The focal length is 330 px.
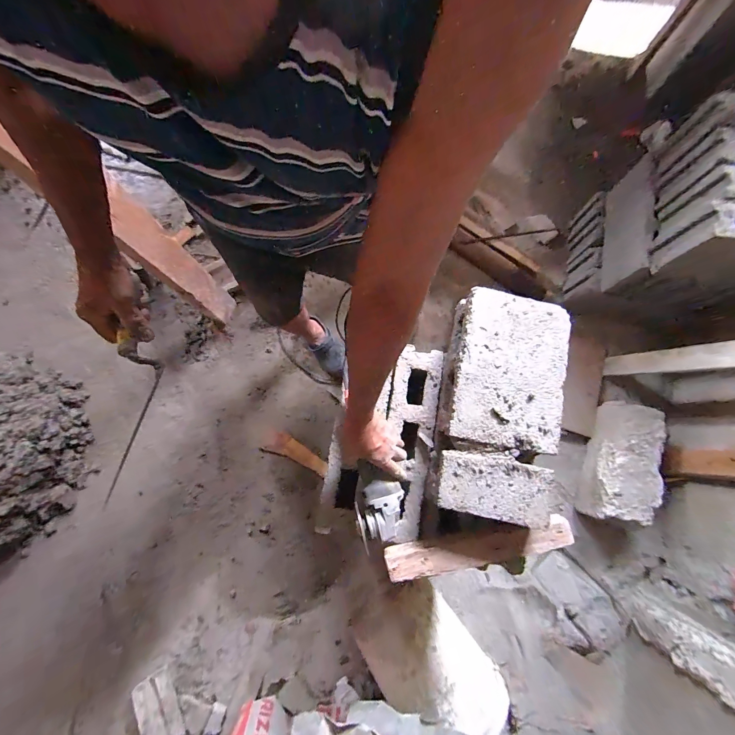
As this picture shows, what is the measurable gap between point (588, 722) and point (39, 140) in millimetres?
1848

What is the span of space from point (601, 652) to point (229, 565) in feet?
4.08

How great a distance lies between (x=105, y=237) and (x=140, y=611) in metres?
1.25

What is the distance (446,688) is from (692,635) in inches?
27.45

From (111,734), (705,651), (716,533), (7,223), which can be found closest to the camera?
(705,651)

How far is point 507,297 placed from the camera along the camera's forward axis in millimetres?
617

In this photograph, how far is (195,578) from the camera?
1116 millimetres

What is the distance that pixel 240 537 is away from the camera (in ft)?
3.75

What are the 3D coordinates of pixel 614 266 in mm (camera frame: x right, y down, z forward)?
(817, -335, 1084)

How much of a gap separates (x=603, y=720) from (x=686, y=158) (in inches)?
66.95

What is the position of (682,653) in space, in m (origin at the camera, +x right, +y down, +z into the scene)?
(0.871, 0.791, 0.909)

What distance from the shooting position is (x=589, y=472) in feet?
3.60

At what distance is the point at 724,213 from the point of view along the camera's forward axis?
30.24 inches

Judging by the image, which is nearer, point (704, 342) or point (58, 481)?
point (704, 342)

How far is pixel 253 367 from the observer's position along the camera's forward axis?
1.27 m

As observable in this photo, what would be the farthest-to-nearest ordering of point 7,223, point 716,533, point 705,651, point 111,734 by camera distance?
point 7,223, point 111,734, point 716,533, point 705,651

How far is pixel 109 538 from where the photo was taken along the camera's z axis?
3.771ft

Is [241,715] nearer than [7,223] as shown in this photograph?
Yes

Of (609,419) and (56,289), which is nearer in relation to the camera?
(609,419)

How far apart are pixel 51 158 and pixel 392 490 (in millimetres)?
644

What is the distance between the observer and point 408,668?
2.761 feet

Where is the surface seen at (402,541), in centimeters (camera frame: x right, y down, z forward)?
(6.5, 32.6, 61.4)

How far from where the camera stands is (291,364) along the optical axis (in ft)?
4.20
